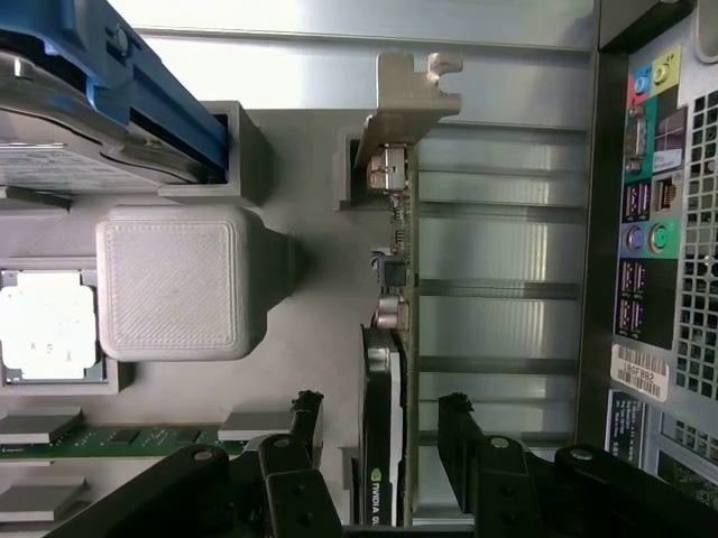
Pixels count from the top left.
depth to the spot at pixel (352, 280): 222 millimetres
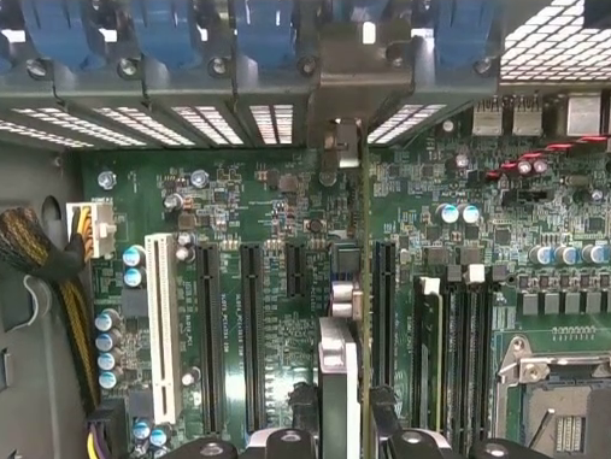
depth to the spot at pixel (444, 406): 226 millimetres
